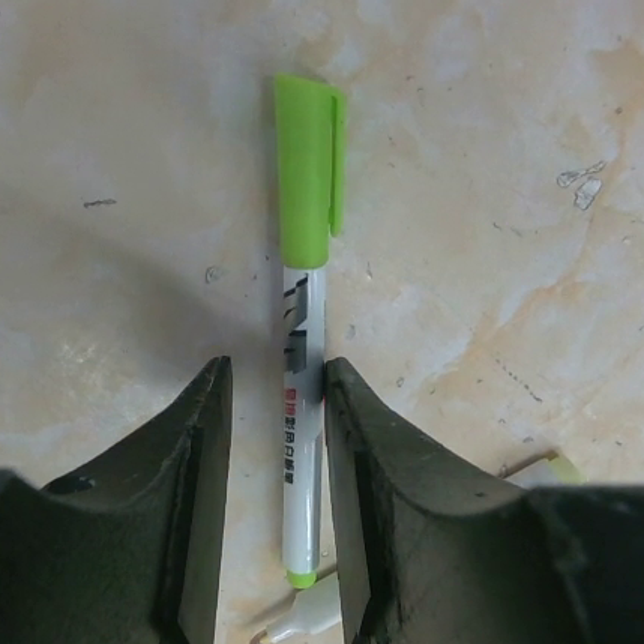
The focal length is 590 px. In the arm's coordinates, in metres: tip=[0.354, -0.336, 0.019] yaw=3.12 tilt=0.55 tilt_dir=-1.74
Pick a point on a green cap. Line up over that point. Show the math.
Green cap: pixel (309, 108)
Spot straight below the gripper: (280, 373)
Gap right in the image ≈ 0.007 m
Gap up in the image ≈ 0.063 m
Image right, in the arm's axes = (cos(yaw), sin(yaw)) = (cos(3.12), sin(3.12)) = (-1.000, 0.022)
Image up, in the arm's axes = (-sin(yaw), cos(yaw)) = (-0.022, -1.000)
Move = gap right · image right + gap up · image up = 0.007 · (-1.000, 0.022) + 0.063 · (-0.022, -1.000) = (-0.008, -0.063) m
Goal = tip + move = (0.354, -0.336) + (-0.008, -0.063) = (0.346, -0.399) m
Distance to move = √((-0.008)² + (-0.063)²) = 0.064 m
Lined up to begin with (within 0.02 m)? 0.064 ≥ 0.02, so no
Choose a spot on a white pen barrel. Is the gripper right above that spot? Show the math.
White pen barrel: pixel (303, 285)
Spot straight below the gripper: (280, 373)
Gap right in the image ≈ 0.006 m
Gap up in the image ≈ 0.023 m
Image right, in the arm's axes = (cos(yaw), sin(yaw)) = (cos(3.12), sin(3.12)) = (-1.000, 0.022)
Image up, in the arm's axes = (-sin(yaw), cos(yaw)) = (-0.022, -1.000)
Move = gap right · image right + gap up · image up = 0.006 · (-1.000, 0.022) + 0.023 · (-0.022, -1.000) = (-0.007, -0.023) m
Goal = tip + move = (0.354, -0.336) + (-0.007, -0.023) = (0.347, -0.359) m
Distance to move = √((-0.007)² + (-0.023)²) = 0.024 m
Lined up (within 0.02 m)? 0.024 ≥ 0.02, so no
